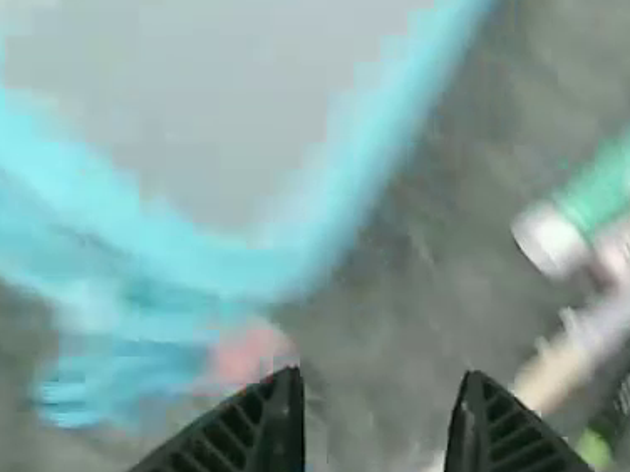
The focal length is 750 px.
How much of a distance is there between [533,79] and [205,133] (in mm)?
118

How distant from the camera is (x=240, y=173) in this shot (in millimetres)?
261

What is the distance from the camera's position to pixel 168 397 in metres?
0.247

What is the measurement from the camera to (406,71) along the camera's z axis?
0.269 meters

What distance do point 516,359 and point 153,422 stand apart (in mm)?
123

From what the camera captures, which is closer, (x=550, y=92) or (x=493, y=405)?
(x=493, y=405)

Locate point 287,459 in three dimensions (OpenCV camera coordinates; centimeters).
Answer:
(-0.4, 3.5, 11.9)

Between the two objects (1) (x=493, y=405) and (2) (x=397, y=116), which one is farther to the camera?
(2) (x=397, y=116)

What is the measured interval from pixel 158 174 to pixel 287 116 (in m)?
0.048

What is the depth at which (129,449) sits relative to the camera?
24.4 cm

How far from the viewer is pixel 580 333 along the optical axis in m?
0.256

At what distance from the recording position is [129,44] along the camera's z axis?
0.890 ft

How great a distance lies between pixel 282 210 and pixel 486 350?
0.279ft

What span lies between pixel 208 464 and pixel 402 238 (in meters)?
0.162

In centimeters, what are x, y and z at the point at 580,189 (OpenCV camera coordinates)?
(9.3, -1.6, 26.1)

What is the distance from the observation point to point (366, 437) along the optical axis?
24.8 cm

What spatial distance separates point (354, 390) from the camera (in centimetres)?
25.0

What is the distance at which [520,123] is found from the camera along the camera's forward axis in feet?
0.877

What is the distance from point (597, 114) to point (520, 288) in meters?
0.070

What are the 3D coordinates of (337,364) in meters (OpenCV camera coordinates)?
(0.008, 0.043, 0.251)
